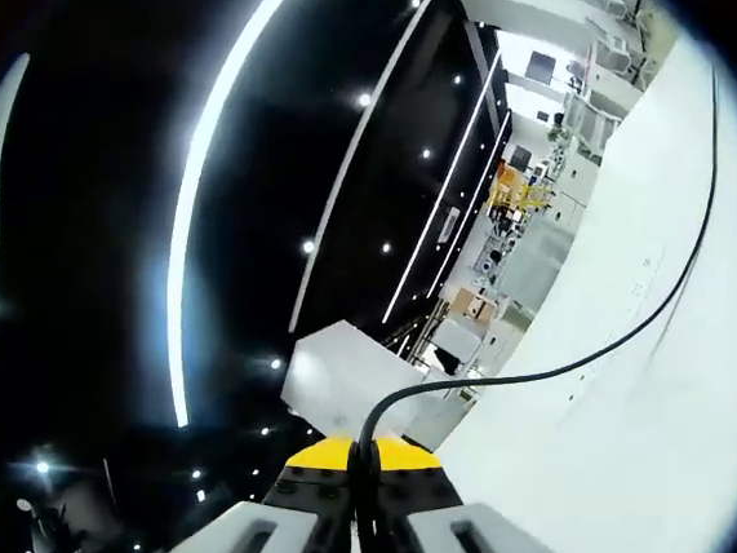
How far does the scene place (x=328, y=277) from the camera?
361.2cm

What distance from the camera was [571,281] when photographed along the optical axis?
0.60 metres

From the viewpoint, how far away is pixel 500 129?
5.42 m

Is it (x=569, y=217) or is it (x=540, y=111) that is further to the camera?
(x=540, y=111)

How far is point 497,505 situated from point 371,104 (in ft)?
9.71

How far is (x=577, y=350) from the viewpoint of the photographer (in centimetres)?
36.5

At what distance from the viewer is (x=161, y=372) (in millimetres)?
1964

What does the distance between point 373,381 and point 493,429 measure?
8.324 feet

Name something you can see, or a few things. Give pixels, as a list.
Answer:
- white table (640, 417)
- black cable (553, 375)

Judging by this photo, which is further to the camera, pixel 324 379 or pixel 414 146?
pixel 414 146

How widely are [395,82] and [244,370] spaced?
406.1 centimetres

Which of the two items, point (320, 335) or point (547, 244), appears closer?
point (547, 244)

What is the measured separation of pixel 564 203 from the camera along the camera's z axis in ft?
5.69

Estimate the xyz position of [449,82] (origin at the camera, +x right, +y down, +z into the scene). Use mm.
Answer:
(1376, -3351, 3625)

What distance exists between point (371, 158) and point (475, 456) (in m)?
3.32

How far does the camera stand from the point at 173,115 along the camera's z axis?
127.7cm

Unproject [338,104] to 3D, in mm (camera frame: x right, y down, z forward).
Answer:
(-291, -1806, 2415)

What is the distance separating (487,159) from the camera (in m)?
5.65
